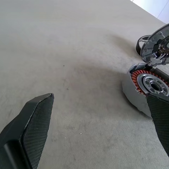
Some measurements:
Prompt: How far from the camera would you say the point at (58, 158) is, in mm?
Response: Roughly 112 mm from the viewpoint.

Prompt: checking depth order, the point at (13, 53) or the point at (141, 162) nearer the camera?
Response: That's the point at (141, 162).

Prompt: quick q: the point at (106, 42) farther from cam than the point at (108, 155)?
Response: yep

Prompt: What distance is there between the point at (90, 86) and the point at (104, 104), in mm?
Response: Just about 31 mm.

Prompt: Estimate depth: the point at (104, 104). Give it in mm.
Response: 168 mm or so.

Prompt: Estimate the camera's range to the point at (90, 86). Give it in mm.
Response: Close to 184 mm.

